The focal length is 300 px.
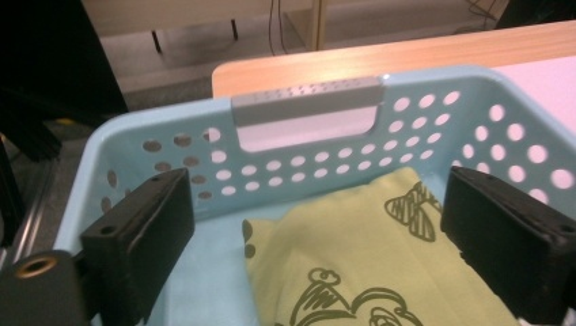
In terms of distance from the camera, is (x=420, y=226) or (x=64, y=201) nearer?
(x=420, y=226)

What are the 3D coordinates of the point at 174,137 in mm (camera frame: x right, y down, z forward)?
(-57, -13, 147)

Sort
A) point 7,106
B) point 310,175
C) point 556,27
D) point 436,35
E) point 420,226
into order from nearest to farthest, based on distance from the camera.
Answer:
point 420,226, point 310,175, point 556,27, point 7,106, point 436,35

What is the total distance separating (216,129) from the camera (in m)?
0.151

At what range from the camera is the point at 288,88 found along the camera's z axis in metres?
0.152

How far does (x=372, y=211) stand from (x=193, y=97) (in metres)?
1.259

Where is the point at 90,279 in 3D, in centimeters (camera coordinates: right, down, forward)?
(-4.1, 2.4, 6.0)

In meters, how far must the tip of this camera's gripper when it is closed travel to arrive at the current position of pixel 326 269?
0.061

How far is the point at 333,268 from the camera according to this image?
15.1cm

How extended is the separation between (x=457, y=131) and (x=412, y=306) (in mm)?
109

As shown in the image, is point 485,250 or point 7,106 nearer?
point 485,250

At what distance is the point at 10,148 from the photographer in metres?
1.082

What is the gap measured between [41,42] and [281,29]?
1116mm

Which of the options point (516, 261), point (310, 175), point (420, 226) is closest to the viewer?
point (516, 261)

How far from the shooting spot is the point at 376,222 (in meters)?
0.168

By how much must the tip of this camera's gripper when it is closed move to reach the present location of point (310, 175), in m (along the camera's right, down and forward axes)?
(0.005, 0.001, 0.078)

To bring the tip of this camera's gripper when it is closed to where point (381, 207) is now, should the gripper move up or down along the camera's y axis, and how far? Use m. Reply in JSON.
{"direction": "down", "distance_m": 0.019}

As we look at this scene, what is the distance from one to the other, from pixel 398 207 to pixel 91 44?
0.998m

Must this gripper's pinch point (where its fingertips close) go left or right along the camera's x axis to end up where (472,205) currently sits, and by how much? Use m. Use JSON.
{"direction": "right", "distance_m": 0.040}

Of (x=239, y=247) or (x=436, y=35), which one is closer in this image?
(x=239, y=247)

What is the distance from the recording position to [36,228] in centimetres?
91.2

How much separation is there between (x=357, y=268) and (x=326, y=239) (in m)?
0.021

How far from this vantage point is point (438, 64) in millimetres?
344

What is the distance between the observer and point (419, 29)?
164.3 cm

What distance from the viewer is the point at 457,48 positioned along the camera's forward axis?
1.194 feet

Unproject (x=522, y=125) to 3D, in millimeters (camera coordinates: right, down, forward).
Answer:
(116, -18, 145)

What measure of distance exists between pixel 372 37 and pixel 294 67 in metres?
1.451
